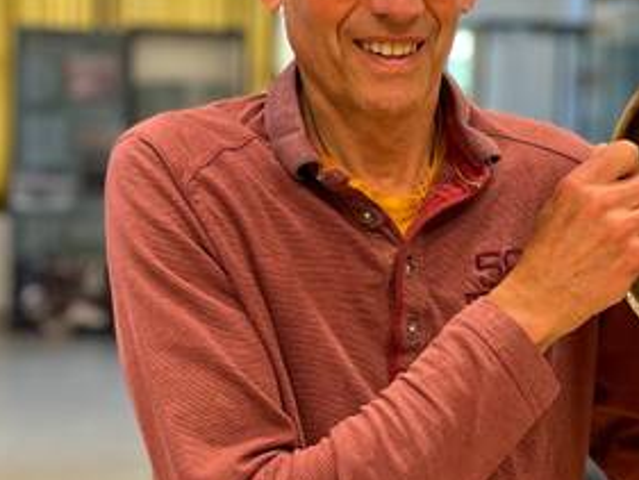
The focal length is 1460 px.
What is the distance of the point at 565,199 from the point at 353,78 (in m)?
0.20

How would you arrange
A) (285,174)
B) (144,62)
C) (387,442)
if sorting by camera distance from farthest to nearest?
(144,62) > (285,174) > (387,442)

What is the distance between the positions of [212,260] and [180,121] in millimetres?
144

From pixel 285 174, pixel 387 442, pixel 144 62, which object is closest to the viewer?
pixel 387 442

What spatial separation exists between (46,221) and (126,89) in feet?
3.37

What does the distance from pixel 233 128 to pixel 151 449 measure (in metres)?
0.27

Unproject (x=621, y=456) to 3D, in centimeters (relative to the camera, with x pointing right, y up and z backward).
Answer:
(28, -20, -134)

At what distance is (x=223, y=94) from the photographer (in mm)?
9577

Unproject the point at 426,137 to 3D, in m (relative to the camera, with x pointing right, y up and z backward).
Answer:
(0.09, 0.08, -1.20)

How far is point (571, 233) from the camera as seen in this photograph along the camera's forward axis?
996mm

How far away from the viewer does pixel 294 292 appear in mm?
1106

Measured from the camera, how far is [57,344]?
9.28m

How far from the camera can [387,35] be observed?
1.11 m

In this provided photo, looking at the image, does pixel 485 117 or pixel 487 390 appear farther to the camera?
pixel 485 117

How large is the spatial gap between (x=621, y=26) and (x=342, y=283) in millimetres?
5910

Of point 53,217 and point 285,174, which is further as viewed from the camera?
point 53,217

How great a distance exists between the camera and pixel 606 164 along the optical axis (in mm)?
1030

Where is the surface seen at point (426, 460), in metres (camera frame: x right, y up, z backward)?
(0.07, -0.14, -0.96)

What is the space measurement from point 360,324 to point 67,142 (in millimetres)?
8801

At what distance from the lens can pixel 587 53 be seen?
7.33 meters

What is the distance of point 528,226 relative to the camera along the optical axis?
1192 millimetres

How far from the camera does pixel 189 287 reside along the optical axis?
1059mm

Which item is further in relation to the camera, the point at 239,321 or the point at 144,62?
the point at 144,62
